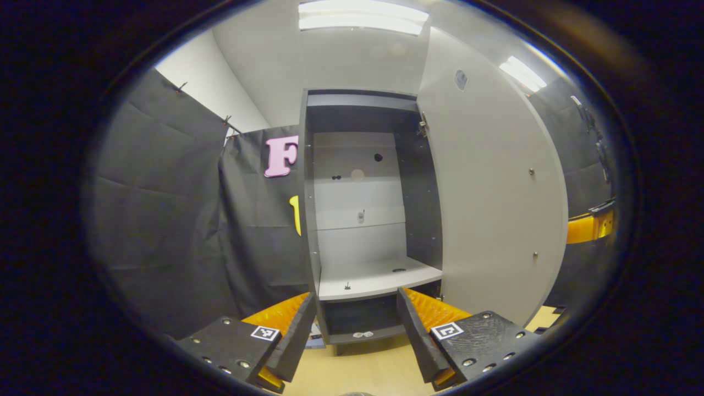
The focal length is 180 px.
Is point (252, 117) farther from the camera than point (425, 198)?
yes
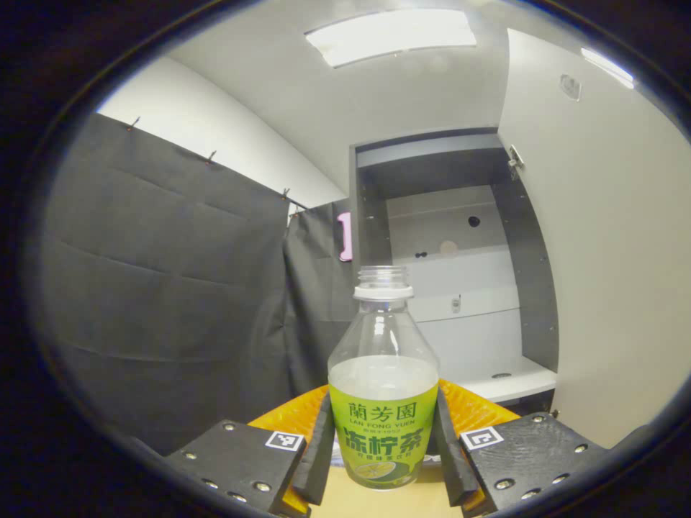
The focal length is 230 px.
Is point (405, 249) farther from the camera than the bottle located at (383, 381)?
yes
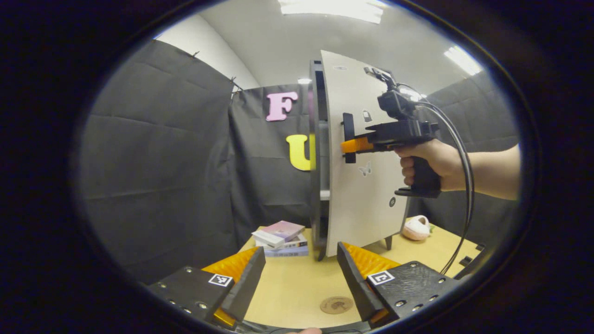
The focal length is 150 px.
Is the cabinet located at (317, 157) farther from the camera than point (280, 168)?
no
